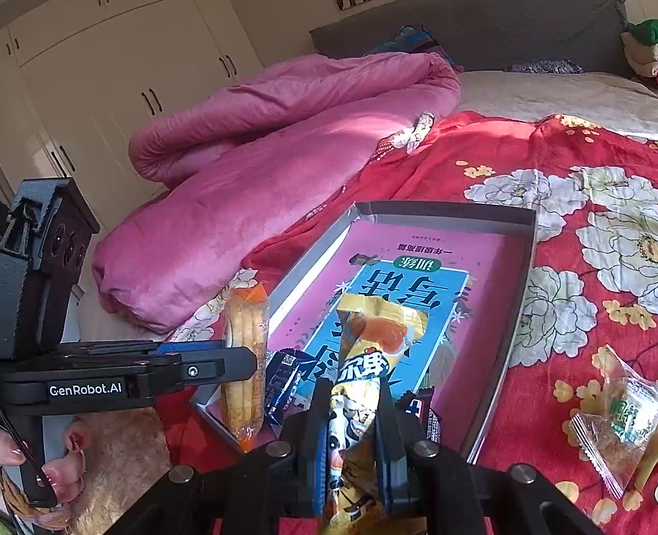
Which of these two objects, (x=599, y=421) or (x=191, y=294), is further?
(x=191, y=294)

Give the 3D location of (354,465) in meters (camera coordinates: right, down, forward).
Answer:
(0.007, 0.059, 0.083)

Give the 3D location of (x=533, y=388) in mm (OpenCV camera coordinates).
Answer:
(136, 77, 168)

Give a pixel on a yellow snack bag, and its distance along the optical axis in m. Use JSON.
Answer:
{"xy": [362, 383], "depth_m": 0.097}

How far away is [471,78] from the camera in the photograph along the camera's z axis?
1.25m

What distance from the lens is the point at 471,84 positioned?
1.11 metres

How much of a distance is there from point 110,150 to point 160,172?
56.64 inches

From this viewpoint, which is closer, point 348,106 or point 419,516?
point 419,516

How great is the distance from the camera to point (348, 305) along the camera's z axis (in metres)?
0.14

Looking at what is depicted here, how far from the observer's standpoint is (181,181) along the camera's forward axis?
837 millimetres

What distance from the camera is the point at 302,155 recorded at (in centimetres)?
53.7

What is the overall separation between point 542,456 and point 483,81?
1459mm

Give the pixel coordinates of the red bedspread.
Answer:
[616, 160]

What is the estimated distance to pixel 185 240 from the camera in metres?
0.41

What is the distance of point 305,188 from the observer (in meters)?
0.49

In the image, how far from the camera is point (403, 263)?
12.48 inches

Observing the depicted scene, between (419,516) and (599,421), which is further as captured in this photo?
(599,421)

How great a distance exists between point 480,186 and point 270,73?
2.420 ft

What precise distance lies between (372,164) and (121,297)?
0.44 m
